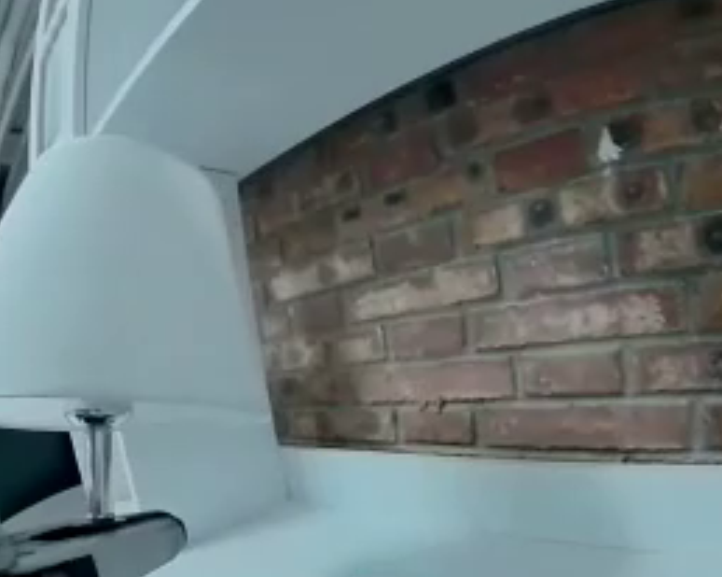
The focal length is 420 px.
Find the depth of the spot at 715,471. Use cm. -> 26.3 centimetres
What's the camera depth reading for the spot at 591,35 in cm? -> 39.8 centimetres
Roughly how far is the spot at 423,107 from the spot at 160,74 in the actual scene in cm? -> 30.5 centimetres
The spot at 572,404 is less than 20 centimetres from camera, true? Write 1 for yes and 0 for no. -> 0
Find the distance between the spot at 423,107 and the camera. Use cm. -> 53.0 centimetres
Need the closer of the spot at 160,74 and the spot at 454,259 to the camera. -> the spot at 160,74
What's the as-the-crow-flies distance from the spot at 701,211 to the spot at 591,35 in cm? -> 21.5 centimetres
